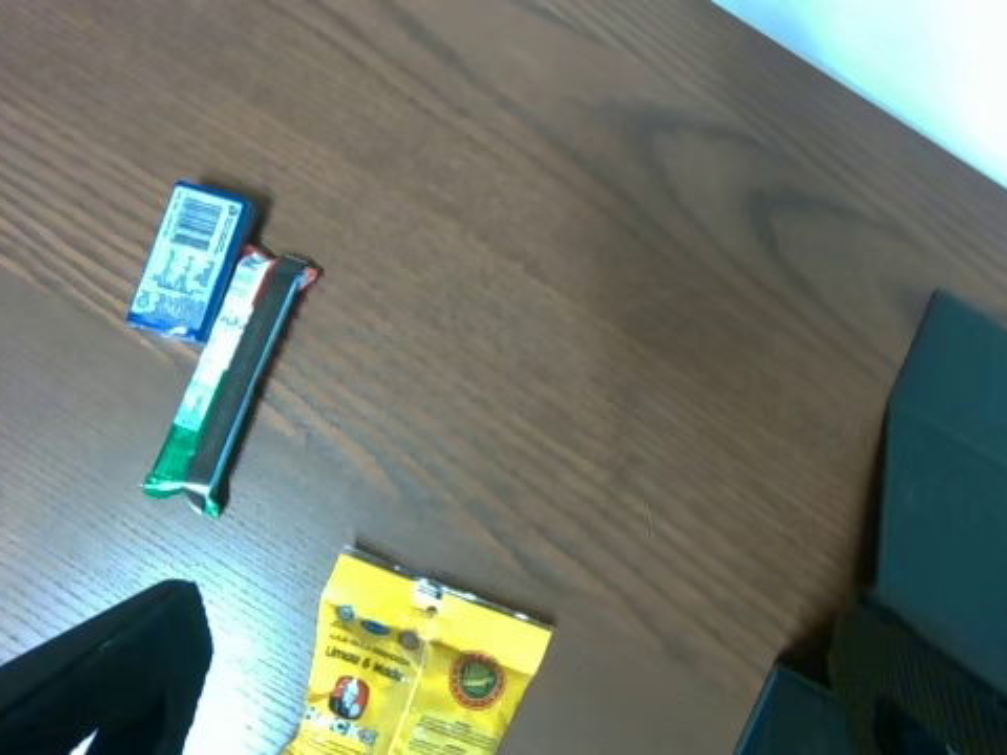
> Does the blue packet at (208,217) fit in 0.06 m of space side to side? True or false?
True
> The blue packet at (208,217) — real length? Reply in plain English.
The actual length of the blue packet at (208,217) is close to 0.079 m.
